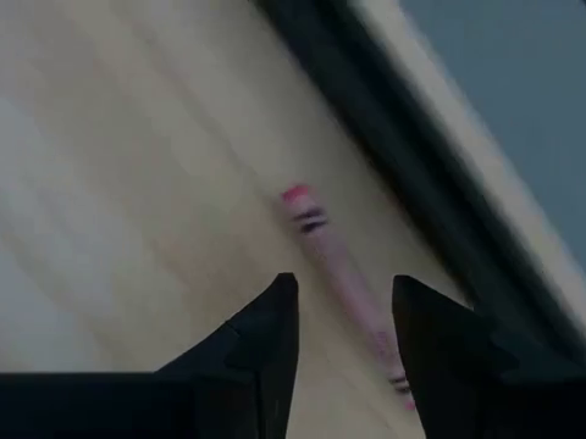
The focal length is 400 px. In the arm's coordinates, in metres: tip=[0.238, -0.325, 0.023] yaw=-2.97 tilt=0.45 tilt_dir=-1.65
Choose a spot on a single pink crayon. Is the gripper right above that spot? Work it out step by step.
Single pink crayon: at (333, 268)
Where the gripper would land: (337, 284)
Error right in the picture ≈ -0.001 m
Error up in the picture ≈ 0.005 m
Picture right, in the arm's axes = (cos(yaw), sin(yaw)) = (cos(-2.97), sin(-2.97)) = (-0.985, -0.171)
Picture up, in the arm's axes = (-sin(yaw), cos(yaw)) = (0.171, -0.985)
Move = error right × picture right + error up × picture up = -0.001 × (-0.985, -0.171) + 0.005 × (0.171, -0.985) = (0.002, -0.005) m
New position = tip + move = (0.238, -0.325) + (0.002, -0.005) = (0.240, -0.330) m
Length of the move = √(0.002² + (-0.005)²) = 0.005 m
Lined up (within 0.02 m)? 0.005 < 0.02, so yes
